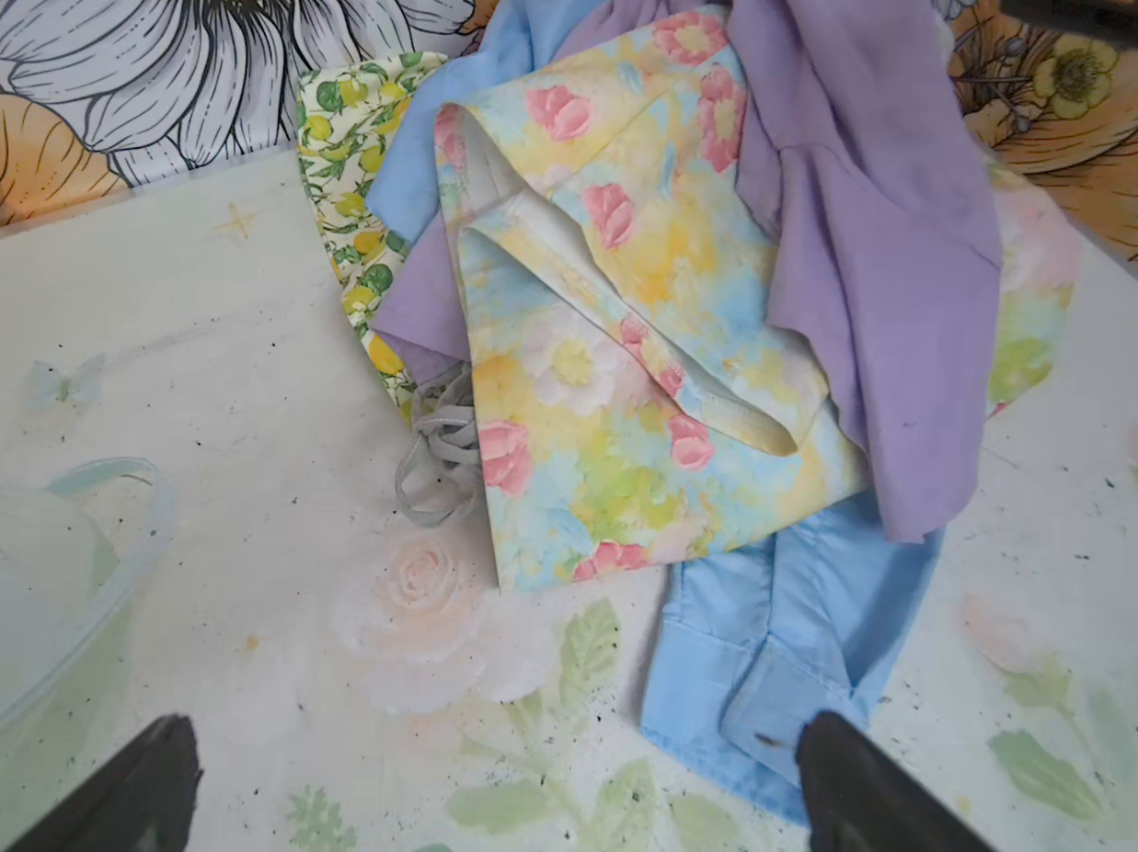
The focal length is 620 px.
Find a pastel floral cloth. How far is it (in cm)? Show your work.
Position in the image: (660, 434)
Edge pixels: (541, 70), (694, 557)
Apparent span = √((694 − 541)² + (557 − 70)²) = 510 px
Actual span ≈ 25.0 cm
Distance = focal length × actual span ÷ apparent span = 620 × 25.0 ÷ 510 = 30.4 cm
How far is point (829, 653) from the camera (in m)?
0.307
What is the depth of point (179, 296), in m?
0.399
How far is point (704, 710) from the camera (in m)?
0.298
